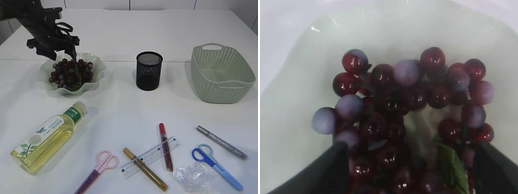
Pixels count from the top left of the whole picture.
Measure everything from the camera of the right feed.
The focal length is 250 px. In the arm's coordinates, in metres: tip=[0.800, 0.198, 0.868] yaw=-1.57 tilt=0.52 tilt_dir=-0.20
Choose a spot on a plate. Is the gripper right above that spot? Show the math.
Plate: pixel (289, 106)
Going straight down, the gripper lands at: (403, 150)
Offset right in the picture ≈ -0.091 m
Offset up in the picture ≈ 0.032 m
Picture right, in the arm's axes = (cos(yaw), sin(yaw)) = (cos(-1.57), sin(-1.57)) = (0.001, -1.000)
Picture up, in the arm's axes = (-sin(yaw), cos(yaw)) = (1.000, 0.001)
Move = offset right × picture right + offset up × picture up = -0.091 × (0.001, -1.000) + 0.032 × (1.000, 0.001) = (0.032, 0.091) m
Goal = tip + move = (0.800, 0.198) + (0.032, 0.091) = (0.832, 0.289) m
Distance to move = √(0.032² + 0.091²) = 0.096 m
Lined up (within 0.02 m)? 0.096 ≥ 0.02, so no
